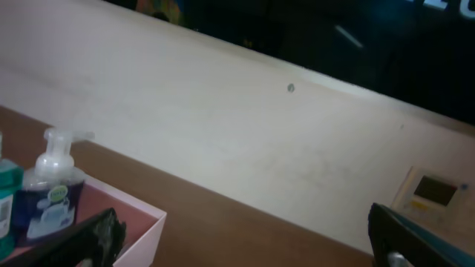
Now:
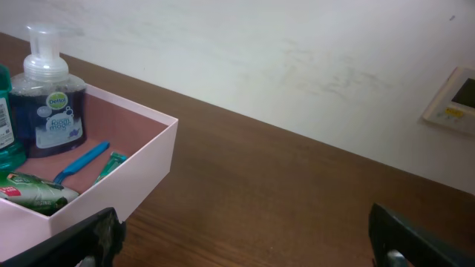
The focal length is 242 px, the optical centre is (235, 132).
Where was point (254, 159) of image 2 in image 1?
[235, 247]
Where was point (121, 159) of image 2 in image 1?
hidden
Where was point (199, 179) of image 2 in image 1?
out of view
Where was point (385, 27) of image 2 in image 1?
[350, 129]
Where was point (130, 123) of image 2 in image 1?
[121, 213]
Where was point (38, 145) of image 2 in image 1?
[28, 235]
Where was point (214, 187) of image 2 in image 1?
out of view
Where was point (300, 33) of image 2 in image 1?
[280, 129]
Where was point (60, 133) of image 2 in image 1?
[52, 223]
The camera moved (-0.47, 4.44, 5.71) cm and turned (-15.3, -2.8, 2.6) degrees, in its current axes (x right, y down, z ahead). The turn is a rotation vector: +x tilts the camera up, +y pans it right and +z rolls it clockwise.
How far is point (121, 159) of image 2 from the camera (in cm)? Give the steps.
In image 1: hidden, so can't triangulate
Estimated depth: about 36.6 cm
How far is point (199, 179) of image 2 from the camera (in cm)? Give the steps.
In image 1: out of view, so can't triangulate
Estimated depth: about 38.2 cm
